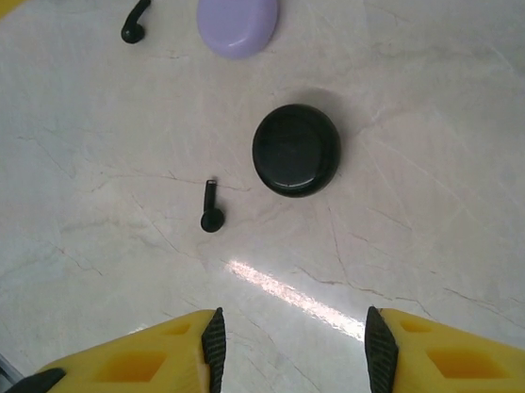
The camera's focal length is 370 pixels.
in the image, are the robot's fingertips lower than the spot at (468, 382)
no

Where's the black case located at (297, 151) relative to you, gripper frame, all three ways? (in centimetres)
0.2 right, 0.6 up, 11.1 forward

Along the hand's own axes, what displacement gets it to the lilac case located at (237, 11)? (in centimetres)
2.9 left, 7.0 up, 15.2 forward

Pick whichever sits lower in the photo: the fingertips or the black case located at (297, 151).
the fingertips

